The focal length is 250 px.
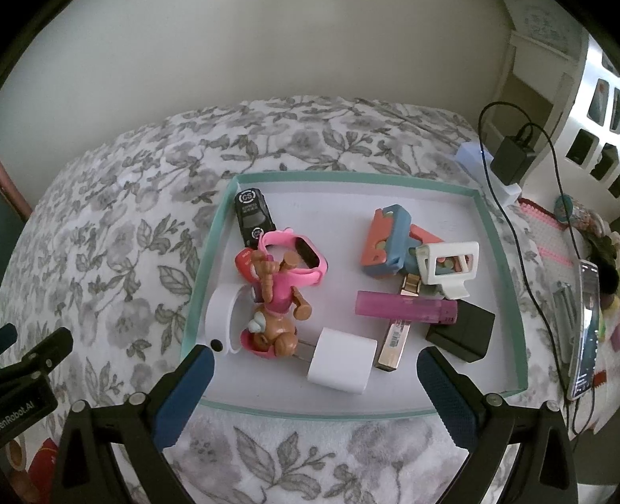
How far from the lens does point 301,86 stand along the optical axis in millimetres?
444

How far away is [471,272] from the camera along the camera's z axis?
17.3cm

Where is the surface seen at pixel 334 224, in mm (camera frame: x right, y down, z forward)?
(25, -28, 247)

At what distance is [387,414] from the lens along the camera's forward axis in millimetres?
147

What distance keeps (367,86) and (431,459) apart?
0.611 m

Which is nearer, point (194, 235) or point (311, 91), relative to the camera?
point (194, 235)

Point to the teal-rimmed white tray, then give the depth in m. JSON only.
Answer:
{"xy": [329, 217], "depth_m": 0.252}

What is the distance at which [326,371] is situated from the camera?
0.149 metres

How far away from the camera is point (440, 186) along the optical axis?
0.805ft

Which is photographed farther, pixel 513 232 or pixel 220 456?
pixel 513 232

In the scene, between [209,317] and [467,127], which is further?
[467,127]

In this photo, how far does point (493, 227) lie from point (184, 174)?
405 millimetres

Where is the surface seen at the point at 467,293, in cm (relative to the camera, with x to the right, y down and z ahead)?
(12.8, 3.1, 16.7)

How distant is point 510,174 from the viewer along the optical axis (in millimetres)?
234

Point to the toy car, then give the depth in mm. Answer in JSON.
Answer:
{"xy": [253, 218], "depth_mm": 225}

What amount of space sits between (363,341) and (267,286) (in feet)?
0.249

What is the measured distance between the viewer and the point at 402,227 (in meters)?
0.201

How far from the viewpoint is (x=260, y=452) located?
13.9 centimetres

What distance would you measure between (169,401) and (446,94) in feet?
2.125
